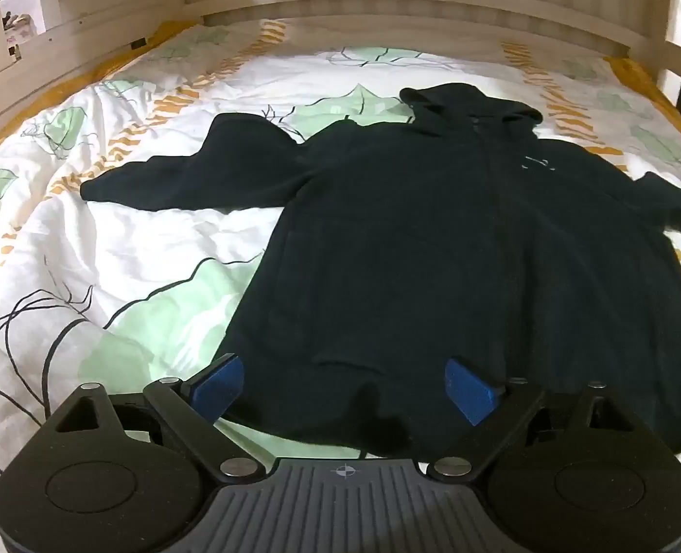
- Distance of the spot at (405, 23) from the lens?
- about 40.3 in
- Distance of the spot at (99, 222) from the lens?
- about 15.5 in
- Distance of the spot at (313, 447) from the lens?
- about 7.8 in
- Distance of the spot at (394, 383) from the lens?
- about 8.8 in
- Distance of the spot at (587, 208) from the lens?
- about 13.7 in
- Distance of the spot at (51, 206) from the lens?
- about 13.5 in
